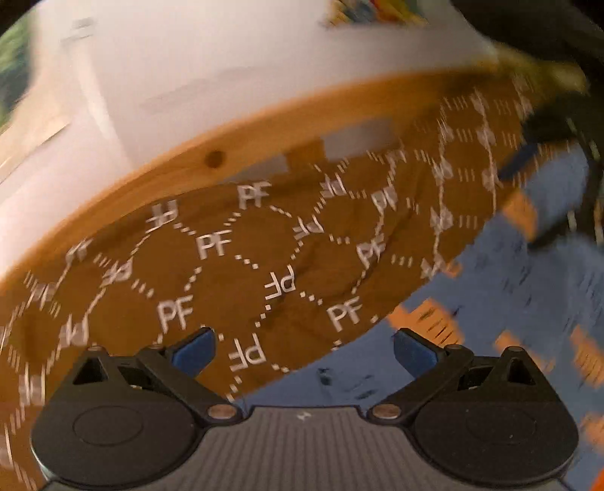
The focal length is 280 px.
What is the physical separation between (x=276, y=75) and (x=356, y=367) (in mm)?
384

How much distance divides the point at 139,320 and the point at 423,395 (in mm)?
228

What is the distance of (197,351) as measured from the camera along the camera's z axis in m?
0.11

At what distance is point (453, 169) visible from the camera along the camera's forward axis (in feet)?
0.99

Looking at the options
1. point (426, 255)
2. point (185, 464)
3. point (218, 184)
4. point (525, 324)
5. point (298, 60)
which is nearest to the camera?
point (185, 464)

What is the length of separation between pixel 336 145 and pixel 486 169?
203mm

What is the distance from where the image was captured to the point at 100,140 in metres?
0.27

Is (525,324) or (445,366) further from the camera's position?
(525,324)

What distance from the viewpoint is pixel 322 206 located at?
1.001 feet

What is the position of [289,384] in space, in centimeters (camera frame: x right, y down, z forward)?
(-1.1, 9.3, 19.8)

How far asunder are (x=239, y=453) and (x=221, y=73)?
40.4 cm

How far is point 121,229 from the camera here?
0.805 feet

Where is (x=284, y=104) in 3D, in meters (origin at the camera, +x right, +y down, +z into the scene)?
(-0.024, -0.194, 0.307)

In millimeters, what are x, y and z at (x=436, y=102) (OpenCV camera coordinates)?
(207, -249, 353)

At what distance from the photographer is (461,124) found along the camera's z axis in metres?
0.32

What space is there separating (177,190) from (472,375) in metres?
0.31

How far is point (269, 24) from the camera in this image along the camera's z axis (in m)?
0.29

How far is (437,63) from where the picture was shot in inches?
16.82

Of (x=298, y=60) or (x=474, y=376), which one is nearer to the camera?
(x=474, y=376)

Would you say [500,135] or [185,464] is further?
[500,135]

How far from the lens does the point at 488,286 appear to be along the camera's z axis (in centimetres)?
18.9

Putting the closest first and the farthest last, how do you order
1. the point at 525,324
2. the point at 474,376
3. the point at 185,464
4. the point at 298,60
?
the point at 185,464 → the point at 474,376 → the point at 525,324 → the point at 298,60

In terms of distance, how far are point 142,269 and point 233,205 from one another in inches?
4.57
